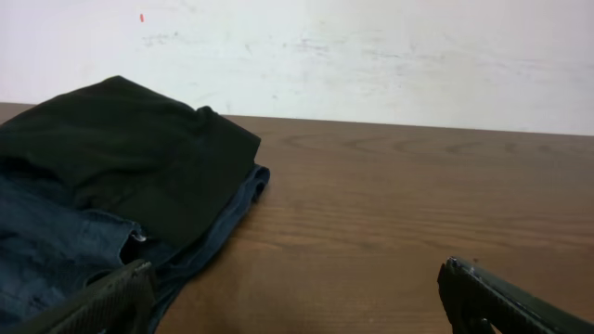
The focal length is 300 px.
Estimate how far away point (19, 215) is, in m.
0.211
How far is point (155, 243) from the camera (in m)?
0.237
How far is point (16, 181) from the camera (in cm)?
22.8
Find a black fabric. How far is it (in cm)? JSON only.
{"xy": [149, 158], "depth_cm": 27.5}
